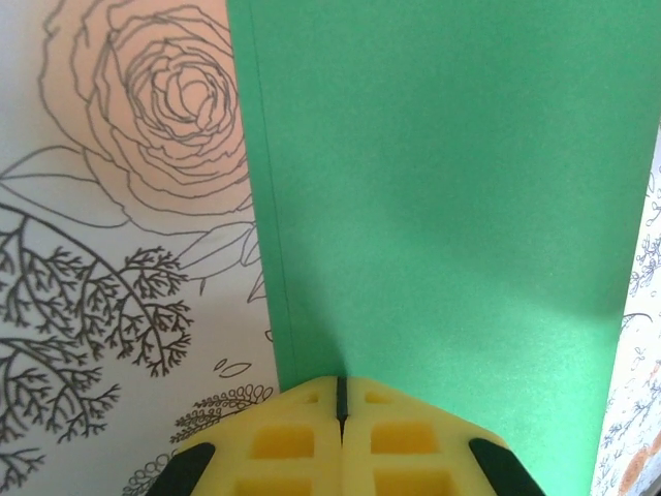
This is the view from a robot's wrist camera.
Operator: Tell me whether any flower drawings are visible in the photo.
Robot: Yes, a large flower is drawn on the surface at the upper left.
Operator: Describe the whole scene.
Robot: A flat green sheet or folder lies on a white surface printed with line drawings of flowers, leaves and branching plants. The flower at the upper left is tinted peach. Yellow gripper fingers with dark edges reach in from the bottom of the view.
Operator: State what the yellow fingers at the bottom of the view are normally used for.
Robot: Grasping and holding objects.
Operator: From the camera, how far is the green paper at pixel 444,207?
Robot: 9.1 centimeters.
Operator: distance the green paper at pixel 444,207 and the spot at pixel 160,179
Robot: 6.0 centimeters.
